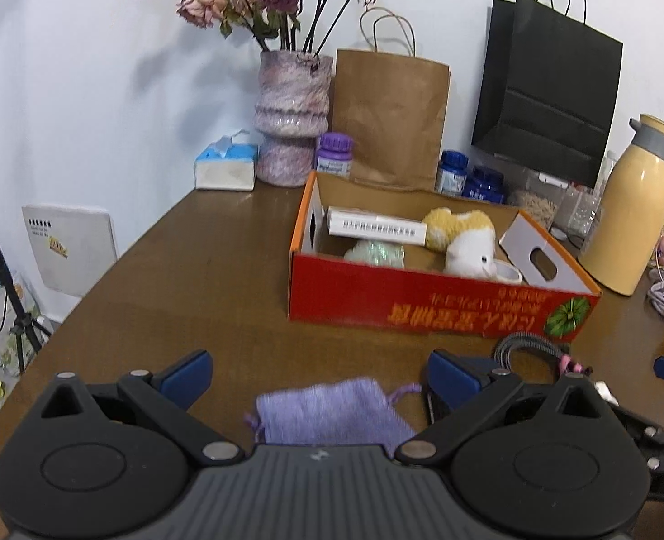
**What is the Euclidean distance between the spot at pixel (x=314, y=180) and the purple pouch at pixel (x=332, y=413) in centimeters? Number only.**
29.8

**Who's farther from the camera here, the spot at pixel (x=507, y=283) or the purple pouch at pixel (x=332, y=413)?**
spot at pixel (x=507, y=283)

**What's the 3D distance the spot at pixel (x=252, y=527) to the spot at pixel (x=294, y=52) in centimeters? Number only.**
55.5

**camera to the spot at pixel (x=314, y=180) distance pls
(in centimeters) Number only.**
42.1

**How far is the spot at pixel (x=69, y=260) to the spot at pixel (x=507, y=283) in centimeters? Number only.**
113.7

